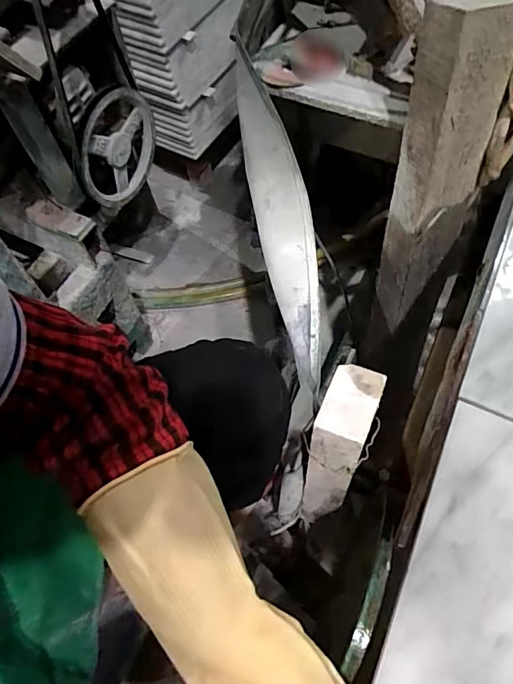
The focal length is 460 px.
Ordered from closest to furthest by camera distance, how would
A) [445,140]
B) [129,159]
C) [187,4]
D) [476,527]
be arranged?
[476,527], [445,140], [129,159], [187,4]

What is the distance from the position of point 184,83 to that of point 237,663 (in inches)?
47.12

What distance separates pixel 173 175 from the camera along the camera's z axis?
56.05 inches

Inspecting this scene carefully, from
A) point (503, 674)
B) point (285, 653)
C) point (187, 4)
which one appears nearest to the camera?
point (285, 653)

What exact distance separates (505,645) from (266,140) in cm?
64.9

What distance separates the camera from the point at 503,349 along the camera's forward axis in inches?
17.09

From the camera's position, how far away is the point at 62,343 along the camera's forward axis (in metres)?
0.293

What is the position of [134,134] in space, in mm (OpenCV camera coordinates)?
(-221, -375, 838)

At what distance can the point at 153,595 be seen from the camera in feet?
0.957

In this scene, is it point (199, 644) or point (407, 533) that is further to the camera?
point (407, 533)

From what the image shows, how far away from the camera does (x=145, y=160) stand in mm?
874

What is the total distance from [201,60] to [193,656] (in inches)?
45.66

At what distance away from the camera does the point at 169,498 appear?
306 millimetres

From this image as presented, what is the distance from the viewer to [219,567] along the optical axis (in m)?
0.297

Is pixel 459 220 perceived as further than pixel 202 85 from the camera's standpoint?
No

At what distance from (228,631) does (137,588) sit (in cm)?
6.3

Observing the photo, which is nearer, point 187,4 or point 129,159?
point 129,159

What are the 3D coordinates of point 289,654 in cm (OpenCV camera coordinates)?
(2.0, 19.2, 28.5)

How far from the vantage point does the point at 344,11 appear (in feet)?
2.475

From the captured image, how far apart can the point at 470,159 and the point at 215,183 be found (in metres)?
0.938

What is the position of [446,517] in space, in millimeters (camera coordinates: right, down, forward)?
(149, 137, 362)

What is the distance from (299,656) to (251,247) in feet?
3.823

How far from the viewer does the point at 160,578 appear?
0.956ft
